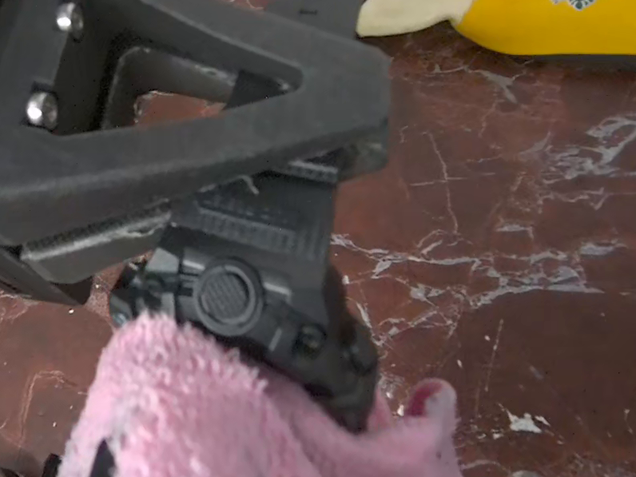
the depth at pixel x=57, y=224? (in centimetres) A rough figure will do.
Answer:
9 centimetres
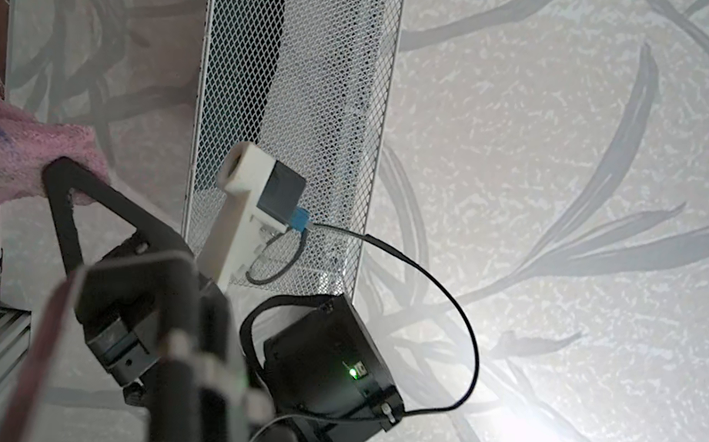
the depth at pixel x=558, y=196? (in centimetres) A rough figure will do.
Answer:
67 centimetres
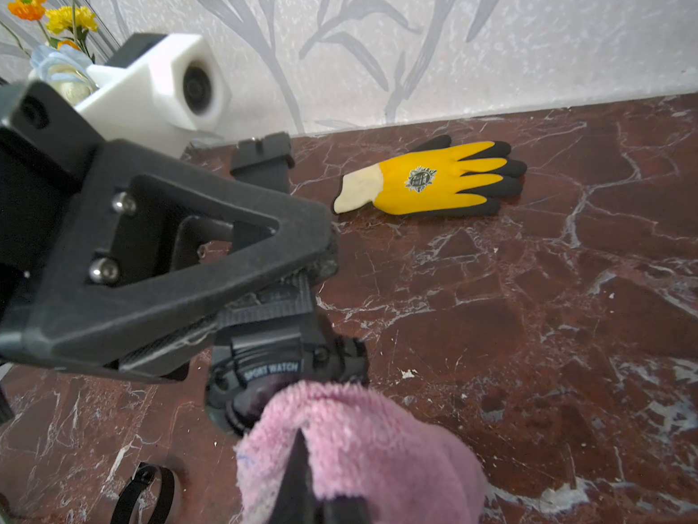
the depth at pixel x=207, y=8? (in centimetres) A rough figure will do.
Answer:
53 centimetres
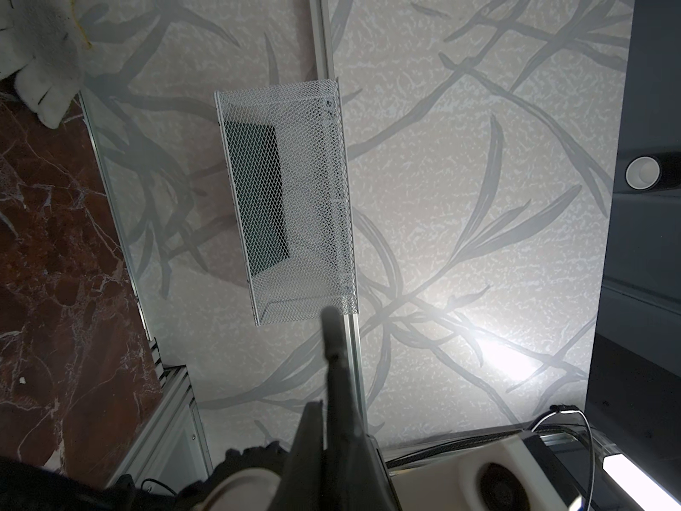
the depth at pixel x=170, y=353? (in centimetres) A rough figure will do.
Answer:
60 centimetres
